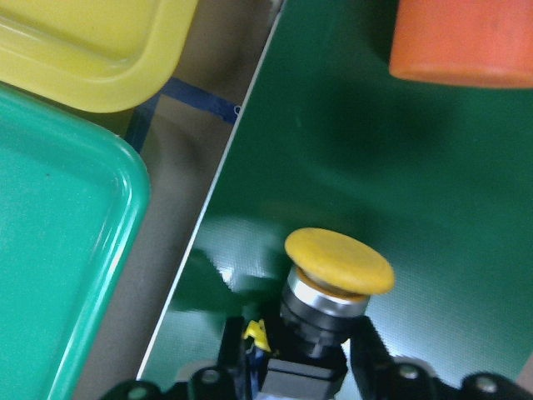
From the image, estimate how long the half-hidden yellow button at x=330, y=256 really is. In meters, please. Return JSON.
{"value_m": 0.039}
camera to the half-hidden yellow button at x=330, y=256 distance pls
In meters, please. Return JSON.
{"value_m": 0.130}
